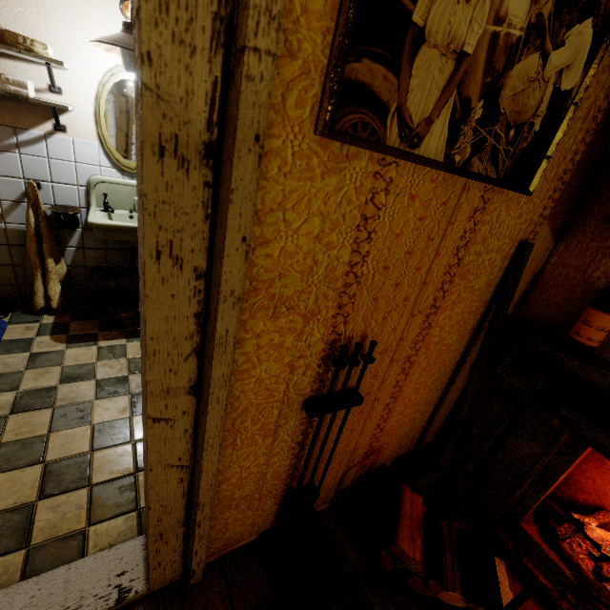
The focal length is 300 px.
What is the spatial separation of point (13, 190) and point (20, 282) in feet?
2.68

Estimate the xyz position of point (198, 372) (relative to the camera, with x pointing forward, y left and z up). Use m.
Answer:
(0.84, 0.29, -0.19)

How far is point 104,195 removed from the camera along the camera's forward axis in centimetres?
262

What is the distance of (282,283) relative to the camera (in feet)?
2.76

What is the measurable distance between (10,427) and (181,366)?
1774 mm

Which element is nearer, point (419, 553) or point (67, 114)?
point (419, 553)

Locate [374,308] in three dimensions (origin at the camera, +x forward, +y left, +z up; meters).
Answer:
(1.08, -0.25, -0.01)

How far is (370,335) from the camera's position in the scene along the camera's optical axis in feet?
3.76

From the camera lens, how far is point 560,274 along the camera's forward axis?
1.49 m

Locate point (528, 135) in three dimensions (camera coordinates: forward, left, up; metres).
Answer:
(1.02, -0.74, 0.56)

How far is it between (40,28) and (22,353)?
90.5 inches

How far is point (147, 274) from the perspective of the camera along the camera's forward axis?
25.6 inches

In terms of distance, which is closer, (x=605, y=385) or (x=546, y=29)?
(x=546, y=29)

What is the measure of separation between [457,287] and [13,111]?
3231mm

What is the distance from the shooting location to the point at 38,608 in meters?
1.16

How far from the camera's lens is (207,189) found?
625 mm

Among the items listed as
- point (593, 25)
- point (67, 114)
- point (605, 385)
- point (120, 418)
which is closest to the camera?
point (593, 25)

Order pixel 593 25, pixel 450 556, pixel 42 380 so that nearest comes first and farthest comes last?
pixel 593 25, pixel 450 556, pixel 42 380

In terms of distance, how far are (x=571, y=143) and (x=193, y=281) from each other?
1465 millimetres

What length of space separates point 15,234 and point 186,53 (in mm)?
3063

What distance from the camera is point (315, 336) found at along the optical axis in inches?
39.8

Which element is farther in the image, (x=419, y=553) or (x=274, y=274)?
(x=419, y=553)

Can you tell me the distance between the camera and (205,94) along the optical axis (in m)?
0.55
